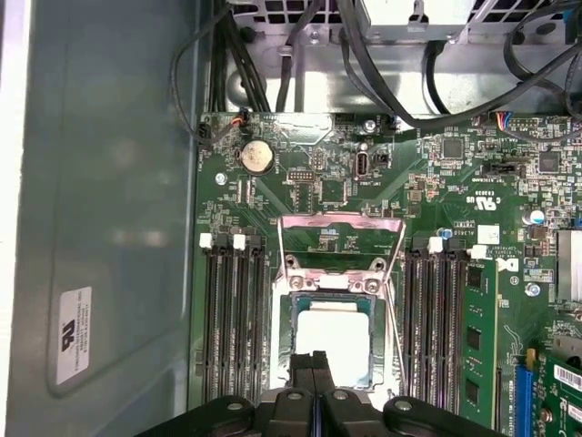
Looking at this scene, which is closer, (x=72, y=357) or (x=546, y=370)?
(x=72, y=357)

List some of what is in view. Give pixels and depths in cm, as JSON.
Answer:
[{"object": "motherboard", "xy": [436, 183], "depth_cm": 22.4}]

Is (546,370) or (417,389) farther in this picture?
(417,389)

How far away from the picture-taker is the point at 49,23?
0.107 m

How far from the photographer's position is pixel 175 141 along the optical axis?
0.680ft

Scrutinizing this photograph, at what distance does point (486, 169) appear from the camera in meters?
0.222

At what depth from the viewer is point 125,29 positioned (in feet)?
0.498

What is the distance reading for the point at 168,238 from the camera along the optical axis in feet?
0.664

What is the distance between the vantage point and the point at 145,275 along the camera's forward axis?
0.177 m

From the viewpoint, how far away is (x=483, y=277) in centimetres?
19.7

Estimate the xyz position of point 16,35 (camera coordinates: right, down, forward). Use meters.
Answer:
(-0.066, -0.045, 0.086)

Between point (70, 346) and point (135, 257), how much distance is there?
0.050m

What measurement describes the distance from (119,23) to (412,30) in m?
0.122

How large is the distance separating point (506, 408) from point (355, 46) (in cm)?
22.4

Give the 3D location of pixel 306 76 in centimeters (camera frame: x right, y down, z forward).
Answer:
(1.2, -10.0, 24.8)

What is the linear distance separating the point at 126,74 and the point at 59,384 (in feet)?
0.401

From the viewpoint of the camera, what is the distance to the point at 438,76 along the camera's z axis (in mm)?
240

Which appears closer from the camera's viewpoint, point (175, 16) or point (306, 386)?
point (306, 386)
